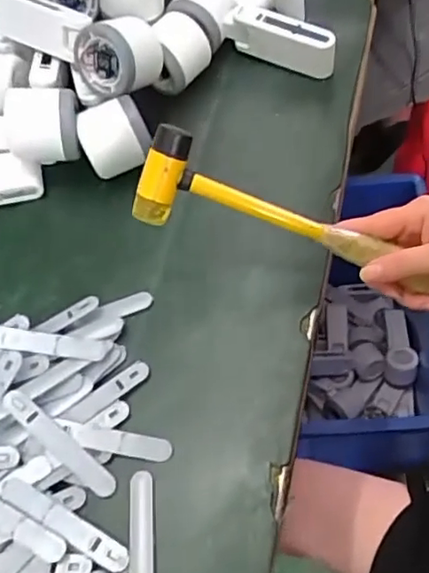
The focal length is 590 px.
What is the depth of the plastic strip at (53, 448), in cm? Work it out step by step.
Edge pixels: (5, 395), (113, 493)
Real size ≈ 9.5 cm
Size in the image = √((113 − 5)² + (493 − 395)²) = 146 px
Depth = focal length × real size / size in the image = 590 × 9.5 / 146 = 38.4 cm
